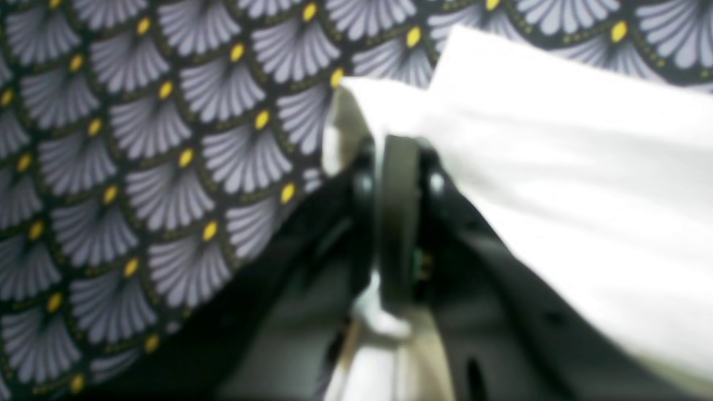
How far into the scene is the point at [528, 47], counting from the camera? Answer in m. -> 0.114 m, roughly.
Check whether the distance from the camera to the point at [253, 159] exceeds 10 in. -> no
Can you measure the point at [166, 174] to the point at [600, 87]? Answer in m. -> I get 0.135 m.
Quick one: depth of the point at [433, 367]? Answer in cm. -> 10.4 cm, roughly.
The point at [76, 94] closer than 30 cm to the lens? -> yes
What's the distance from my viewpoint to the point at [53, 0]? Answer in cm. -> Looks like 16.3 cm.
